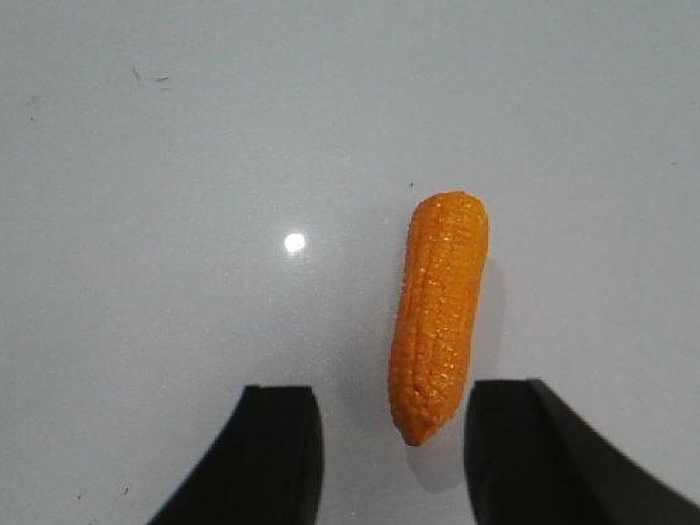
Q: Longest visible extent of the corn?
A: About 134mm.
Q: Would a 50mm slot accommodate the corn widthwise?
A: Yep.
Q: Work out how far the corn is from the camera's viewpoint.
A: About 320mm.
